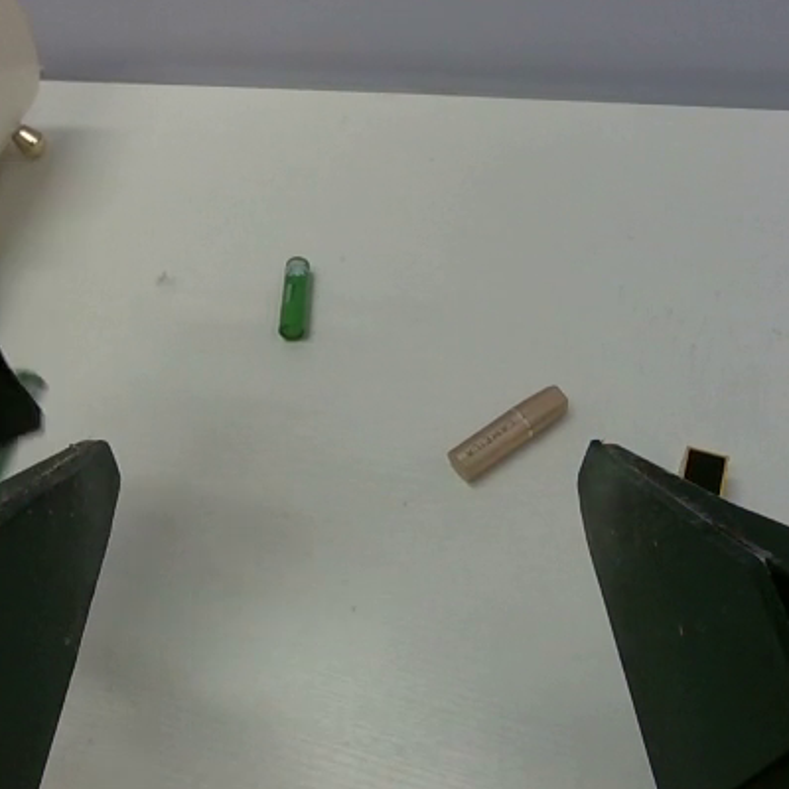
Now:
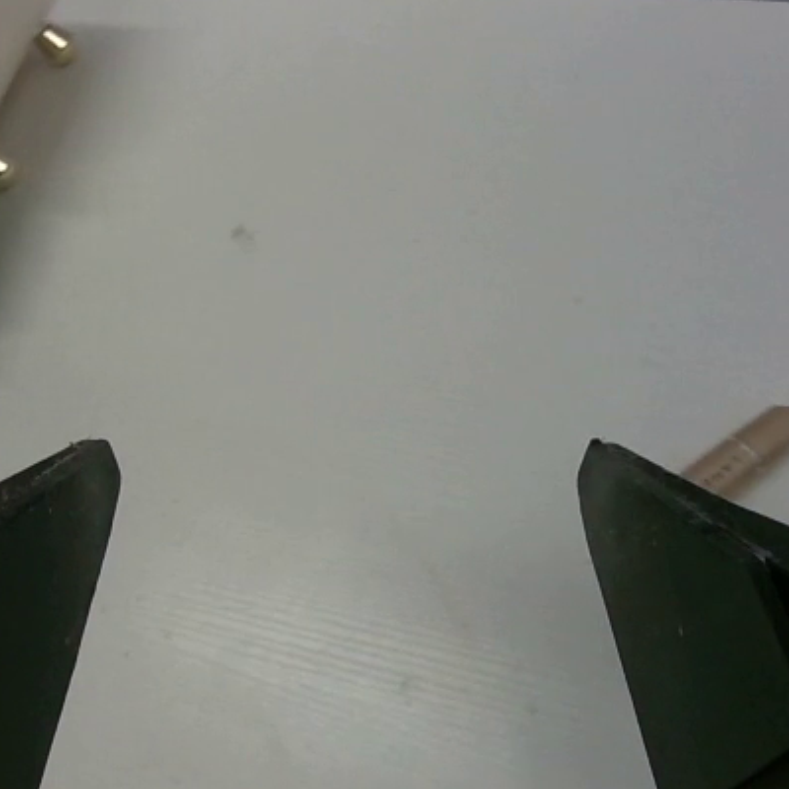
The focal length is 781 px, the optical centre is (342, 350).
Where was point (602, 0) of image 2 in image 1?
[455, 102]
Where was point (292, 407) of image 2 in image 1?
[193, 403]
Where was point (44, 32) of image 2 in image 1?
[19, 131]
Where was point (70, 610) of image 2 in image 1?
on the gripper
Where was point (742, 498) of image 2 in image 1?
[521, 455]
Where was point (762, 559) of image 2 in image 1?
on the gripper
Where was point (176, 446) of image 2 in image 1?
[102, 435]
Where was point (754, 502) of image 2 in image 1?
[530, 457]
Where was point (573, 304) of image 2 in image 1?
[410, 323]
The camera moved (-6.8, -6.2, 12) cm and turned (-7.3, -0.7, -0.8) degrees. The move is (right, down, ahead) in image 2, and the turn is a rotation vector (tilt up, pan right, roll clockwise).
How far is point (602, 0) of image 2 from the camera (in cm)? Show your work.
Same point in image 1: (455, 102)
Lens distortion: small
With the camera's turn undone = (455, 102) rotated by (7.3, 0.7, 0.8) degrees = (475, -12)
Parallax in x = 475 - 602 = -127 px
Pixels from centre = 475 - 342 = 133 px
Depth = (focal length × move right - pixels from centre × move ahead) / parallax = (781 × (-6.8) - 133 × 12) / (-127) = (-5310.8 - 1596) / (-127) = -6906.8 / (-127) = 54.4 cm
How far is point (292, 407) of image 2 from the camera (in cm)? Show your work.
Same point in image 1: (193, 403)
Lens distortion: small
With the camera's turn undone = (193, 403) rotated by (7.3, 0.7, 0.8) degrees = (203, 301)
Parallax in y = 301 - 407 = -106 px
Pixels from centre = 301 - 350 = -49 px
Depth = (focal length × move down - pixels from centre × move ahead) / parallax = (781 × (-6.2) - (-49) × 12) / (-106) = (-4842.2 - (-588)) / (-106) = -4254.2 / (-106) = 40.1 cm
